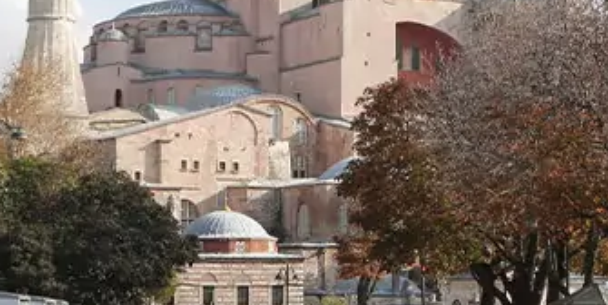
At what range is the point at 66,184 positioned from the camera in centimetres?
5615

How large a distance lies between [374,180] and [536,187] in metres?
15.2

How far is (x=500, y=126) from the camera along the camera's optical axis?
36.6m

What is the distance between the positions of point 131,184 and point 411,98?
1066 cm

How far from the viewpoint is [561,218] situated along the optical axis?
34.3m

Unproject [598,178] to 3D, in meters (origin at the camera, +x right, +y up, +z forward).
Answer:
(5.07, -0.45, 31.89)

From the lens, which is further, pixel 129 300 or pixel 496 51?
pixel 129 300

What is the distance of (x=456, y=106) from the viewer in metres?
43.2

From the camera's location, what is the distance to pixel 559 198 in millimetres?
33563

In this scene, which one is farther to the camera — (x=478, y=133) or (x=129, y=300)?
(x=129, y=300)

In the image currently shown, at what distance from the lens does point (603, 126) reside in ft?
99.3

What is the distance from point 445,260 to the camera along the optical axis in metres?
45.9

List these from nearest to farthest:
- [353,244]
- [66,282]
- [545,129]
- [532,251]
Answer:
[545,129], [532,251], [66,282], [353,244]

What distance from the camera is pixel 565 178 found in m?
32.6

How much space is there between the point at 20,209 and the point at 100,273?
10.8 feet

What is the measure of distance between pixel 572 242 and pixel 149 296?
17045 mm

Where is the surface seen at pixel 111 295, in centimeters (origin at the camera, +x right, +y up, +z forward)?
(-570, -422, 5451)

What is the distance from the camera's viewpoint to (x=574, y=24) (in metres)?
35.8

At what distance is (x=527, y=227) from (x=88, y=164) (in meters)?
42.0

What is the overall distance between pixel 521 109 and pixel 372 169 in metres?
14.2

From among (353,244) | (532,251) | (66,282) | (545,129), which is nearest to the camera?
(545,129)

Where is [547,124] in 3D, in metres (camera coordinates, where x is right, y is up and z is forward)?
(4.34, 0.50, 32.95)

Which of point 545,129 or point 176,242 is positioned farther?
point 176,242
